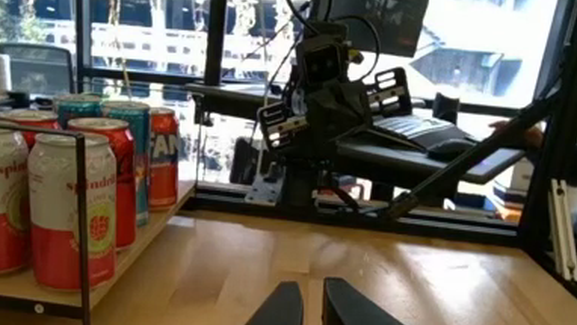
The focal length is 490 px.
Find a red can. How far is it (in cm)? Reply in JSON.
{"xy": [165, 127], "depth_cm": 57.6}
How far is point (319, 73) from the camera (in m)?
0.588
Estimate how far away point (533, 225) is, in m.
0.726
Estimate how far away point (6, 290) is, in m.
0.387
